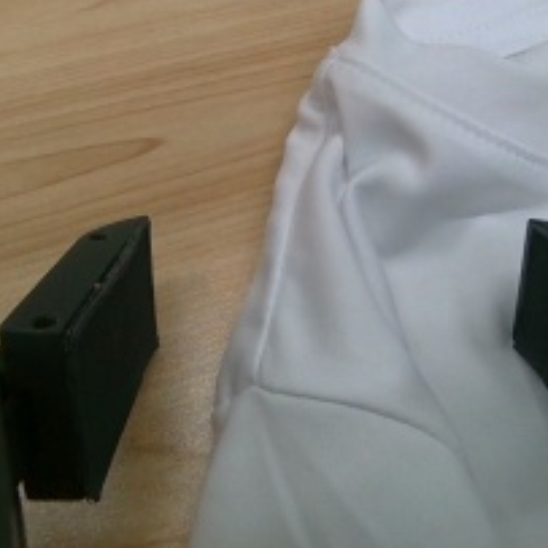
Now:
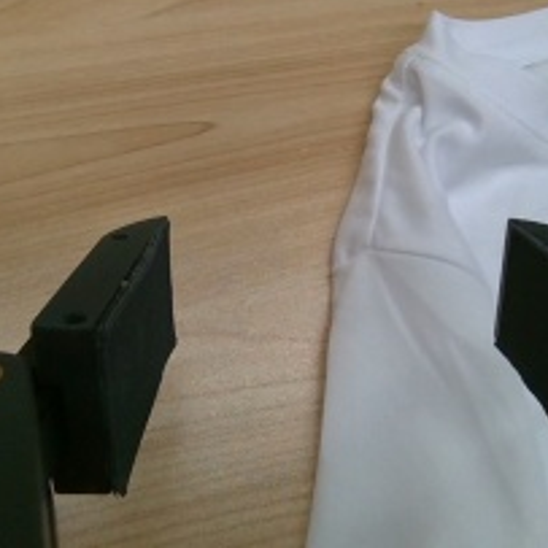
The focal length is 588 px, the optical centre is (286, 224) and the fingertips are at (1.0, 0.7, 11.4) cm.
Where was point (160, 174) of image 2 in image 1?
[82, 214]
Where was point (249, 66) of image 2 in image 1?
[214, 59]
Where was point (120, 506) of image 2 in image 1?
out of view
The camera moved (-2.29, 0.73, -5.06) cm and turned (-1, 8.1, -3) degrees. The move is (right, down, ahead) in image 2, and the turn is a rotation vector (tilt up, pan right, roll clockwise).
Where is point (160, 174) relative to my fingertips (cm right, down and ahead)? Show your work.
Same point in image 1: (82, 214)
Lens distortion: small
With the camera's turn undone = (82, 214) rotated by (1, -8.1, 3) degrees = (-16, 189)
Disparity in x = -16 − 160 = -176 px
Pixels from centre = -16 − 286 = -302 px
Depth = (focal length × move right − pixels from centre × move ahead) ÷ disparity = (588 × (-2.29) − (-302) × (-5.06)) ÷ (-176) = (-1346.52 − 1528.12) ÷ (-176) = -2874.64 ÷ (-176) = 16.3 cm
Right of the camera = (x − centre x) × depth ÷ focal length = (160 − 286) × 16.3 ÷ 588 = -3.5 cm
Down from the camera = (y − centre y) × depth ÷ focal length = (174 − 224) × 16.3 ÷ 588 = -1.4 cm
Offset = (right, down, depth) − fingertips = (-3.5, -1.4, 16.3) − (1.0, 0.7, 11.4) = (-4.5, -2.1, 4.9) cm
Between the fingers? no
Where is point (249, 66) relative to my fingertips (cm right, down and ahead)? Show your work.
Same point in image 1: (214, 59)
Lens distortion: small
With the camera's turn undone = (214, 59) rotated by (1, -8.1, 3) degrees = (136, 37)
Disparity in x = 136 − 249 = -113 px
Pixels from centre = 136 − 286 = -150 px
Depth = (focal length × move right − pixels from centre × move ahead) ÷ disparity = (588 × (-2.29) − (-150) × (-5.06)) ÷ (-113) = (-1346.52 − 759) ÷ (-113) = -2105.52 ÷ (-113) = 18.6 cm
Right of the camera = (x − centre x) × depth ÷ focal length = (249 − 286) × 18.6 ÷ 588 = -1.2 cm
Down from the camera = (y − centre y) × depth ÷ focal length = (66 − 224) × 18.6 ÷ 588 = -5.0 cm
Offset = (right, down, depth) − fingertips = (-1.2, -5.0, 18.6) − (1.0, 0.7, 11.4) = (-2.2, -5.7, 7.2) cm
Between the fingers? no
